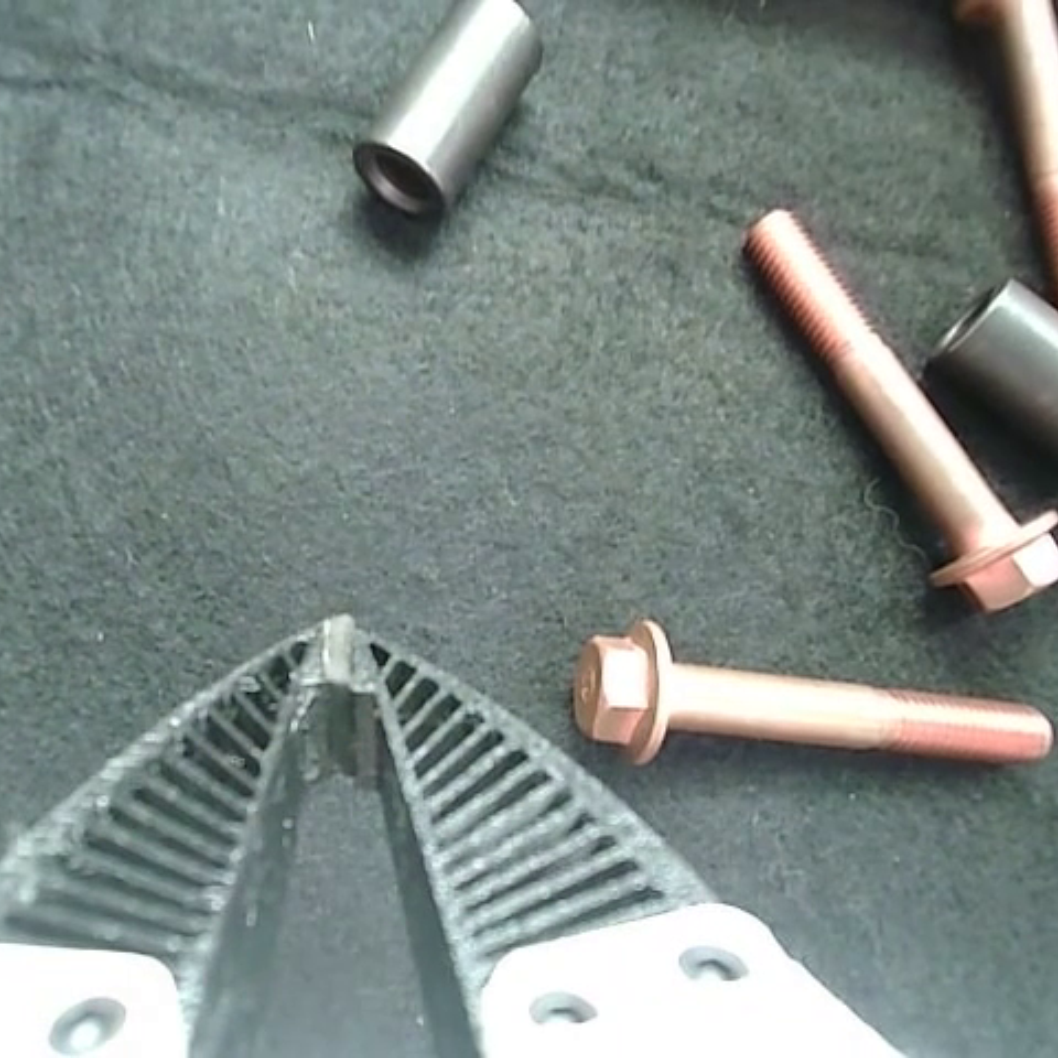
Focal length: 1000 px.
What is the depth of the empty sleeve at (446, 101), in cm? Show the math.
Physical size ≈ 1.7 cm
Opposite edges: (407, 74), (496, 135)
Size in the image = √((496 − 407)² + (135 − 74)²) = 108 px
Distance = focal length × physical size / size in the image = 1000 × 1.7 / 108 = 15.7 cm
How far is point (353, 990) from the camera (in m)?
0.14
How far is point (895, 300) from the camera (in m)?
0.17
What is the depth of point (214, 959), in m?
0.08
